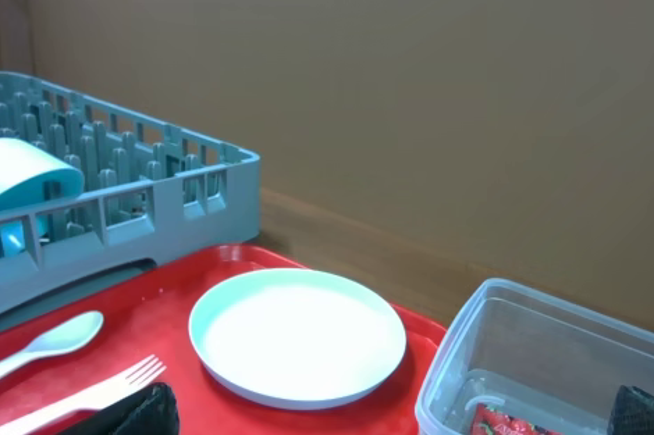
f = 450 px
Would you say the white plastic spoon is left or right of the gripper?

Left, no doubt.

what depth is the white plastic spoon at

The white plastic spoon sits about 34.2cm away.

